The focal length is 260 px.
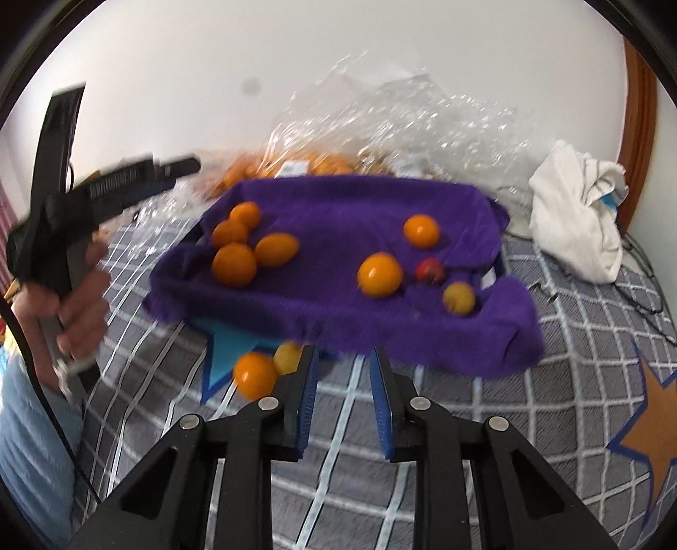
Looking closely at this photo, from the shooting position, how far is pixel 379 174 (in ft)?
1.074

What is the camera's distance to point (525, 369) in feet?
0.498

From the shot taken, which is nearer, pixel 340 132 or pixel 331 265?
pixel 331 265

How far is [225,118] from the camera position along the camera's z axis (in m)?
0.420

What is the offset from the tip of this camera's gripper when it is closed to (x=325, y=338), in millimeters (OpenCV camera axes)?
(-14, -1, 51)

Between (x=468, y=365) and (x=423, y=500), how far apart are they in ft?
0.433

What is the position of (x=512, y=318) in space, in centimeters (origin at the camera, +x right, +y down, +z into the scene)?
(10.9, 2.0, 14.2)

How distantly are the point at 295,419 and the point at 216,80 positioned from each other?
0.593 metres

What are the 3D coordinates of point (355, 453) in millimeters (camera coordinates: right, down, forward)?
(7, 100, 134)

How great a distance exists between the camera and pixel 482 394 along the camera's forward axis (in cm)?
14.8

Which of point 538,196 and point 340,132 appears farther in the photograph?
point 340,132

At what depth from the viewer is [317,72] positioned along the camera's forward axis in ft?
1.097

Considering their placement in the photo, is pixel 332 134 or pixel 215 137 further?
pixel 215 137

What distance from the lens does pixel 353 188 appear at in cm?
30.7

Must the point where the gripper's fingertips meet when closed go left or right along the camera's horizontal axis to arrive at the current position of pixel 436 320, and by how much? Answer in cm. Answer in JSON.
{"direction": "right", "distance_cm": 5.6}

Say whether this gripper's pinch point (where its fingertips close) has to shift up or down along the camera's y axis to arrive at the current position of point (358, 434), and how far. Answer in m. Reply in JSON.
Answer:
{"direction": "down", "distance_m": 0.054}

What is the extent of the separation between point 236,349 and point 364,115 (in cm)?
38.0

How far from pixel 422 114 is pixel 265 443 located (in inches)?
16.60

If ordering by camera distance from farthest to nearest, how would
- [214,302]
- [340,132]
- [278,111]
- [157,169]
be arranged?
[278,111], [340,132], [214,302], [157,169]

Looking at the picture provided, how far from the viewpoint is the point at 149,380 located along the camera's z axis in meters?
0.173

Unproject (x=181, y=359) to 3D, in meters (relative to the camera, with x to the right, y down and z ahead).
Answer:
(-0.142, 0.063, 0.191)

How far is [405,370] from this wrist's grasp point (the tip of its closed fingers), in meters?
0.062

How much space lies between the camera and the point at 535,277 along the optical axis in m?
0.205

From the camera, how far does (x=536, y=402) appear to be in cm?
13.2

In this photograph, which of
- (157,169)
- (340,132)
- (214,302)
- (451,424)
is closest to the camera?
(451,424)

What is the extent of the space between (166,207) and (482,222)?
46.1 centimetres

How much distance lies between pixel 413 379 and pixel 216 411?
142mm
